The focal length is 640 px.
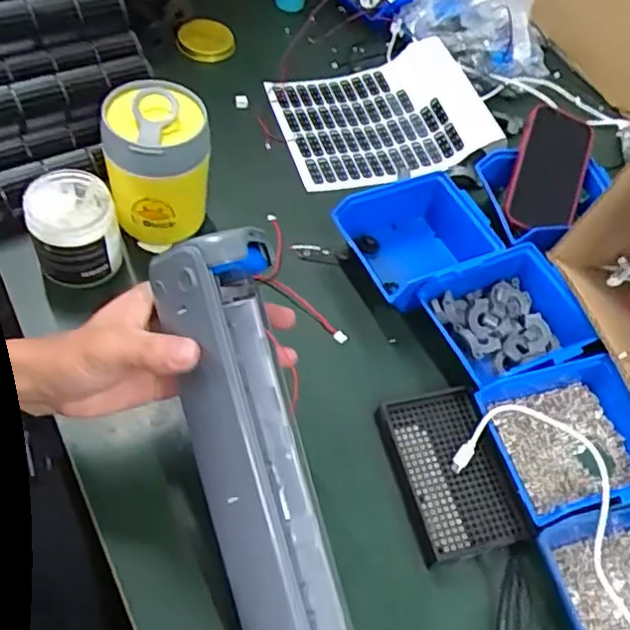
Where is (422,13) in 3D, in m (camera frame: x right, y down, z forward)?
(0.145, -0.407, 0.860)

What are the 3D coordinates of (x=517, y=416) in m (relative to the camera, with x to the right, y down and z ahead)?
(0.180, 0.090, 0.566)

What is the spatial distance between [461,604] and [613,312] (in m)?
0.30

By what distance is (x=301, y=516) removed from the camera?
381mm

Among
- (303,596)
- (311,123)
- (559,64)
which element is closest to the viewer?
(303,596)

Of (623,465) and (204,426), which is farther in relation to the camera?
(623,465)

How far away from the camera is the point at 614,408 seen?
565mm

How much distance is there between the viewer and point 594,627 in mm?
483

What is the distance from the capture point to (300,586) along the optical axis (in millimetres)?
375

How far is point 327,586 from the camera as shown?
1.256ft

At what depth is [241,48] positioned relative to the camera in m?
0.85

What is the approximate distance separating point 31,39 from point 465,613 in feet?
2.18

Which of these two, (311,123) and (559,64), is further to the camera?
(559,64)

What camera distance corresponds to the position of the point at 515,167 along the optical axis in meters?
0.71

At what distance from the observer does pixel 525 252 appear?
626 millimetres

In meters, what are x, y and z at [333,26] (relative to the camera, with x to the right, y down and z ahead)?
(0.026, -0.402, 0.887)

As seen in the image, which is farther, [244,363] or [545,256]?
[545,256]

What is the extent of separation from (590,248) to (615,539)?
26.7 cm

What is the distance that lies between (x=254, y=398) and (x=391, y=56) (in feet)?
2.14

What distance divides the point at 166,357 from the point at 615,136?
0.74 metres

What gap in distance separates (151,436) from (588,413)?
1.265ft

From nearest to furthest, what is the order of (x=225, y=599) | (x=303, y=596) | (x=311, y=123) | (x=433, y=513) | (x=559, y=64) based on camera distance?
(x=303, y=596)
(x=225, y=599)
(x=433, y=513)
(x=311, y=123)
(x=559, y=64)

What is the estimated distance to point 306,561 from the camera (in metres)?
0.38
